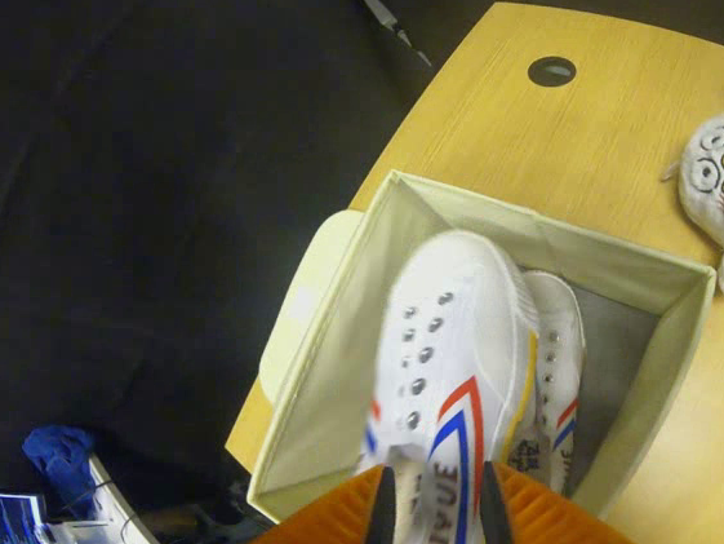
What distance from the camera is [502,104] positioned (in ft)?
1.46

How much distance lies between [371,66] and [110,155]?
1.897 feet

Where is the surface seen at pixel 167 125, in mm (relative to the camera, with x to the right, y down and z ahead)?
(-348, -291, 643)

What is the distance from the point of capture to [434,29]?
755mm

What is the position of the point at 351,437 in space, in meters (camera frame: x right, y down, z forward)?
(-0.012, 0.151, 0.317)

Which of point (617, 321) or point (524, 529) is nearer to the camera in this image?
point (524, 529)

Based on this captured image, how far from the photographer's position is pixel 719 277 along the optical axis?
0.24m

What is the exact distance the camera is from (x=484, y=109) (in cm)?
45.8

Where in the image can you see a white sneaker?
[451, 365]

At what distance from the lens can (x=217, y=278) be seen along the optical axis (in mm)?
870

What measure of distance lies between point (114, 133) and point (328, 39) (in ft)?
1.50

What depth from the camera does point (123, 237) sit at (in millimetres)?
686

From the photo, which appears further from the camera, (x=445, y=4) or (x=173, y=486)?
(x=173, y=486)

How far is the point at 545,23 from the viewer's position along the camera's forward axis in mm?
456

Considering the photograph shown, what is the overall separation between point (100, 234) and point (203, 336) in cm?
37.1

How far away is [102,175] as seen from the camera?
1.980 ft

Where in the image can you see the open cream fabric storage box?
[673, 339]

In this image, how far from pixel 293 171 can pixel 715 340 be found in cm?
81.4

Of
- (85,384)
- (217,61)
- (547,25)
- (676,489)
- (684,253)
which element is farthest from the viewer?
(85,384)
